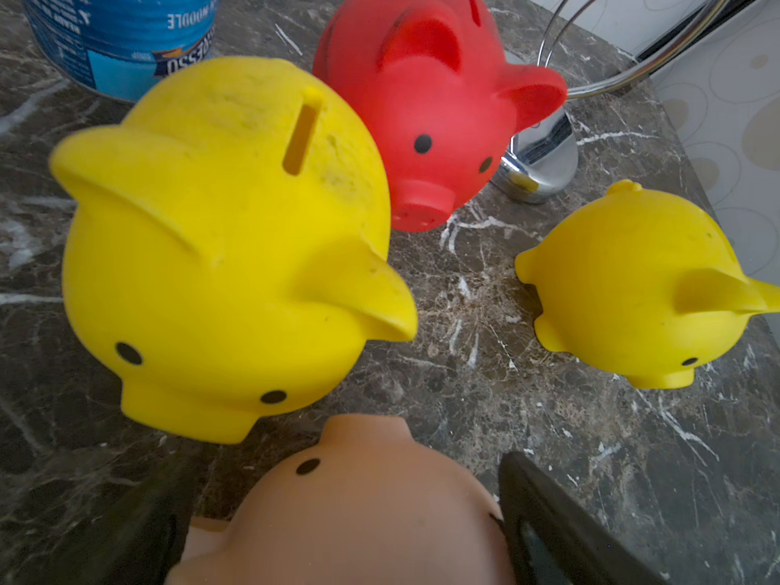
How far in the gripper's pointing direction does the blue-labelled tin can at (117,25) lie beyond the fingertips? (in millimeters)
108 millimeters
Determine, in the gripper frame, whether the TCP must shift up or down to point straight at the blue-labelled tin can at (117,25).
Up
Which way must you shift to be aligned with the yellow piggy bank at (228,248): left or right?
Left
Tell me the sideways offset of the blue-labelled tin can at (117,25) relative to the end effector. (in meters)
0.093 meters left
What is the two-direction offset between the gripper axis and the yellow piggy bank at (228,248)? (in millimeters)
25 millimeters left, 59 millimeters up
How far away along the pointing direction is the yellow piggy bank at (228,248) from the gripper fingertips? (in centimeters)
0.8 centimeters
